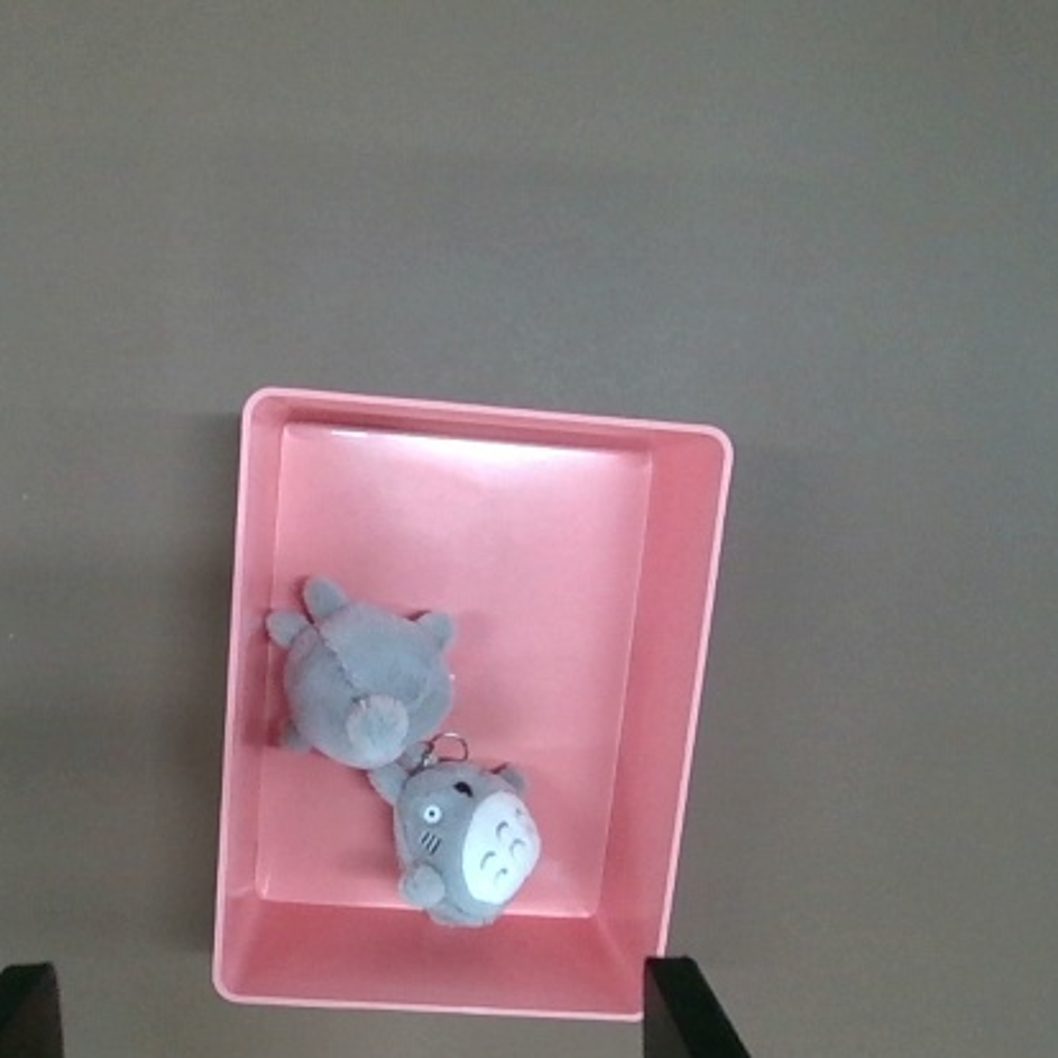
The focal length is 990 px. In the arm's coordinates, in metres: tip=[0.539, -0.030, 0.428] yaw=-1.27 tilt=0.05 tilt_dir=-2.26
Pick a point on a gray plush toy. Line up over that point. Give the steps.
Gray plush toy: at (369, 675)
Spot straight below the gripper: (371, 616)
Gap right in the image ≈ -0.001 m
Gap up in the image ≈ -0.028 m
Image right, in the arm's axes = (cos(yaw), sin(yaw)) = (cos(-1.27), sin(-1.27)) = (0.296, -0.955)
Image up, in the arm's axes = (-sin(yaw), cos(yaw)) = (0.955, 0.296)
Move = gap right × image right + gap up × image up = -0.001 × (0.296, -0.955) + (-0.028) × (0.955, 0.296) = (-0.027, -0.007) m
Target = tip + move = (0.539, -0.030) + (-0.027, -0.007) = (0.512, -0.037) m
Distance to move = √((-0.027)² + (-0.007)²) = 0.028 m
Lined up before moving (within 0.02 m)? 0.028 ≥ 0.02, so no
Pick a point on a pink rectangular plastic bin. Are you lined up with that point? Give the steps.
Pink rectangular plastic bin: at (560, 535)
Spot straight below the gripper: (371, 616)
Gap right in the image ≈ 0.114 m
Gap up in the image ≈ 0.039 m
Image right, in the arm's axes = (cos(yaw), sin(yaw)) = (cos(-1.27), sin(-1.27)) = (0.296, -0.955)
Image up, in the arm's axes = (-sin(yaw), cos(yaw)) = (0.955, 0.296)
Move = gap right × image right + gap up × image up = 0.114 × (0.296, -0.955) + 0.039 × (0.955, 0.296) = (0.071, -0.097) m
Target = tip + move = (0.539, -0.030) + (0.071, -0.097) = (0.610, -0.127) m
Distance to move = √(0.071² + (-0.097)²) = 0.120 m
Lined up (within 0.02 m)? 0.120 ≥ 0.02, so no
